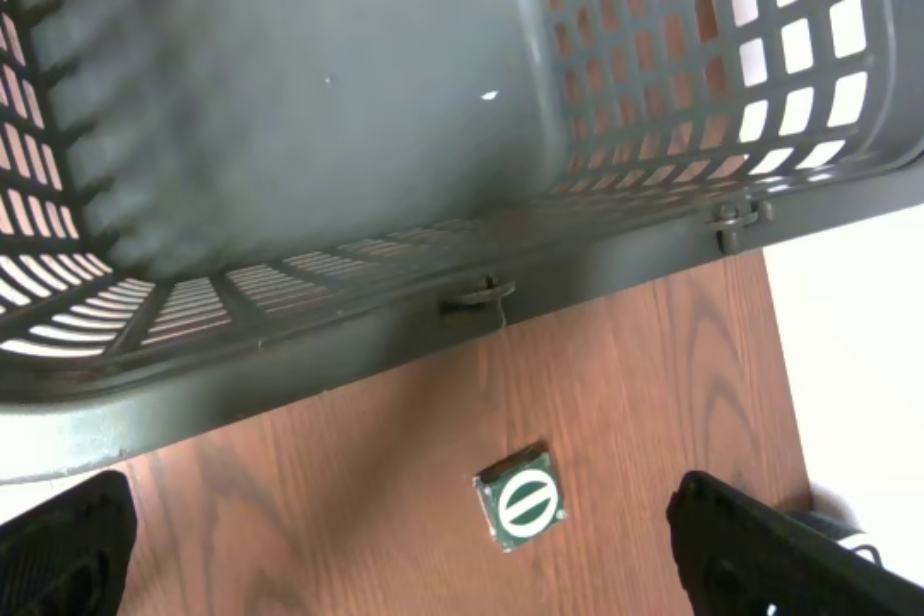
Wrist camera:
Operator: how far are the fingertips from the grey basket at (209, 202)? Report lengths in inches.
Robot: From the end effector fingertips to the grey basket it is 12.5 inches.
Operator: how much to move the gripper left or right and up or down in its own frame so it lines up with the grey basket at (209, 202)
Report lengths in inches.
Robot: To center the grey basket at (209, 202) on the tool axis, the gripper moves 4.9 inches left and 1.0 inches down.
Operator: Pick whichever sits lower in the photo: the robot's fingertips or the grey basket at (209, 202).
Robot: In the photo, the robot's fingertips appear lower than the grey basket at (209, 202).
